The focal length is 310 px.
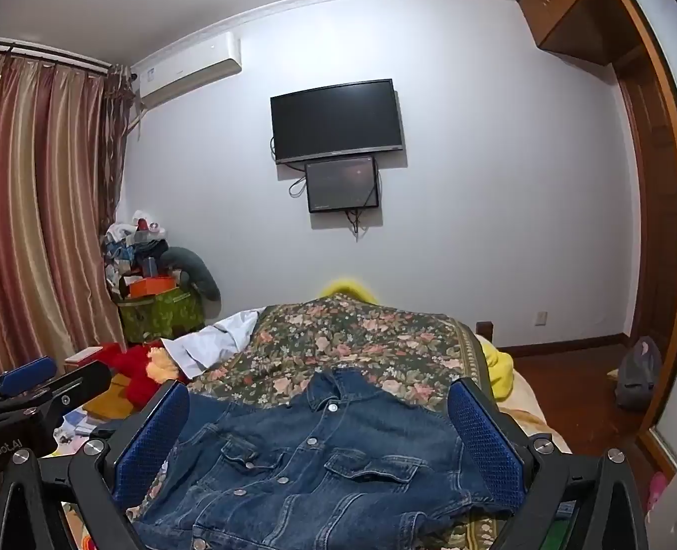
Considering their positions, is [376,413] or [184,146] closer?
[376,413]

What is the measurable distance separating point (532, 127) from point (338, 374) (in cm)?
186.2

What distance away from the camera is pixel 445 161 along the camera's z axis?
5.300 feet

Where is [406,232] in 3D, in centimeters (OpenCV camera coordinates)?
(39.5, -25.0, 174.1)

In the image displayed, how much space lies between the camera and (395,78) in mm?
1553

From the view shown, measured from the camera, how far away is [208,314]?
206.7cm

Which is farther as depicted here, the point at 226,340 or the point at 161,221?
the point at 161,221

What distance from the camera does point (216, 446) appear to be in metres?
0.481

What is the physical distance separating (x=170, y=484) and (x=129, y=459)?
46.9cm

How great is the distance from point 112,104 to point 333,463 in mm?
2679

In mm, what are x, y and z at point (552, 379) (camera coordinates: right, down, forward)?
(1275, 588, 1404)

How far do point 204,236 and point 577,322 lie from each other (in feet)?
8.763

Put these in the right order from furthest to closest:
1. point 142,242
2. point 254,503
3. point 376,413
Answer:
1. point 142,242
2. point 376,413
3. point 254,503

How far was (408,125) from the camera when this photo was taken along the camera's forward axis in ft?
5.274

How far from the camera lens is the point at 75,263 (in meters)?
1.433

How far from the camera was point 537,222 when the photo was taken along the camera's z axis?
5.176 ft

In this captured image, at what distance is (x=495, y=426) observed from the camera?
8.5cm

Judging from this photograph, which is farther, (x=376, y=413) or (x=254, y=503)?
(x=376, y=413)

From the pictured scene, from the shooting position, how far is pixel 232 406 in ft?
1.982

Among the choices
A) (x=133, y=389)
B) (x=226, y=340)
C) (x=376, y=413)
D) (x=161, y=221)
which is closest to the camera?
(x=376, y=413)

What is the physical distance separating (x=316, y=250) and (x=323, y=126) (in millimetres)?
749

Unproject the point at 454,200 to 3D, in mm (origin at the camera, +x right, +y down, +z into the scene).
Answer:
(672, -432, 1652)

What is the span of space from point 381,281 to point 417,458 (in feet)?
4.806
